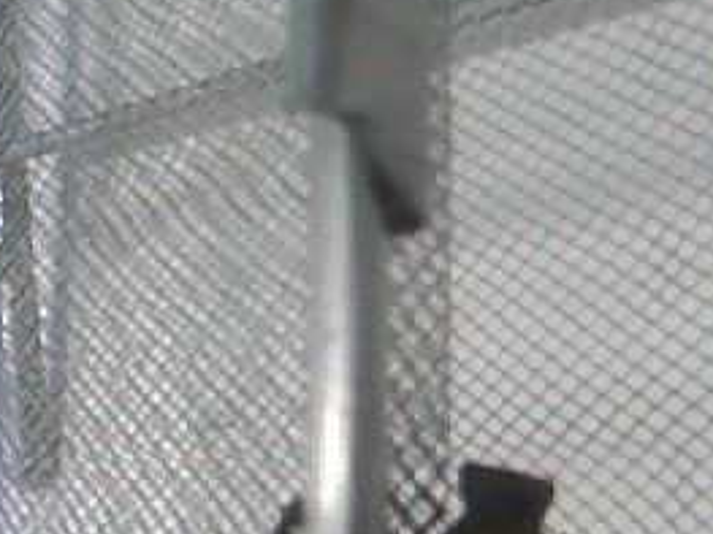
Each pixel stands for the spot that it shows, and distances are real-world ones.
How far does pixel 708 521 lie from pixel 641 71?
77mm

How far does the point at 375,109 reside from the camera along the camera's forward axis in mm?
95

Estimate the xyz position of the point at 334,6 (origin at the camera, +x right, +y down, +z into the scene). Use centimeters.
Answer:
(-0.2, -1.8, 9.3)

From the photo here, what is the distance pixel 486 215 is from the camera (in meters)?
0.253

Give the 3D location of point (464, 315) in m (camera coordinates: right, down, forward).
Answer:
(0.021, 0.009, 0.253)

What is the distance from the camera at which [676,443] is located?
0.218 m

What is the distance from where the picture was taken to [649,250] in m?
0.224

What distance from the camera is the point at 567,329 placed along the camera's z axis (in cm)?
23.6

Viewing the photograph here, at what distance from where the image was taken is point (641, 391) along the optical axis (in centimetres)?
22.4

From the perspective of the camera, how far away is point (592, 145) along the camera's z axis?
0.236 m

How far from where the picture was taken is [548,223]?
24.2cm

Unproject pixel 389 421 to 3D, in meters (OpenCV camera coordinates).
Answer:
(0.003, 0.012, 0.103)

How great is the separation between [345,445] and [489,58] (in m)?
0.173

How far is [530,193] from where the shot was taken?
0.246m
